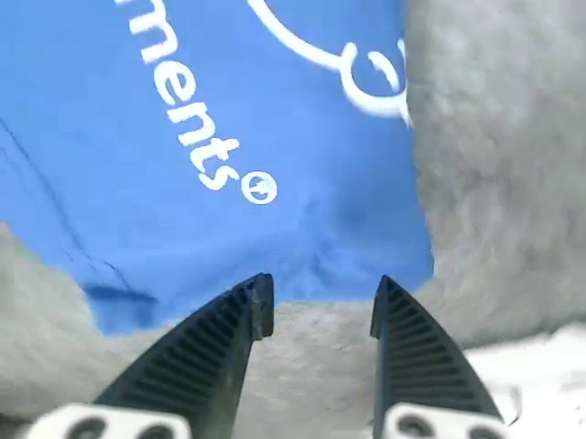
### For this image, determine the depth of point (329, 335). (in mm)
About 224 mm.

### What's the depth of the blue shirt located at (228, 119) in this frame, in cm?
About 17.0 cm.

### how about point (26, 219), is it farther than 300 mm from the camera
No.

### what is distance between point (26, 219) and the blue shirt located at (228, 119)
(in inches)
About 4.4 in.

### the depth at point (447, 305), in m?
About 0.212 m.

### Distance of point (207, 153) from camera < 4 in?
No.

